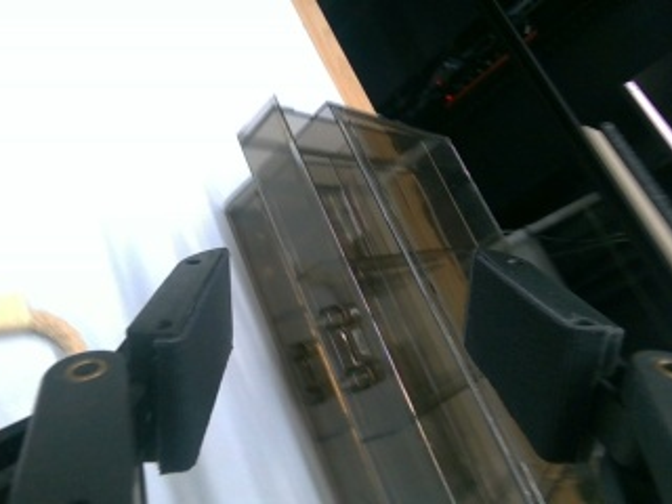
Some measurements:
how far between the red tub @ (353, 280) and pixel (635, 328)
I'd need a view that shows the red tub, and this one doesn't.
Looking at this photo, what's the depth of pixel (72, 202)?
That's 0.221 m.
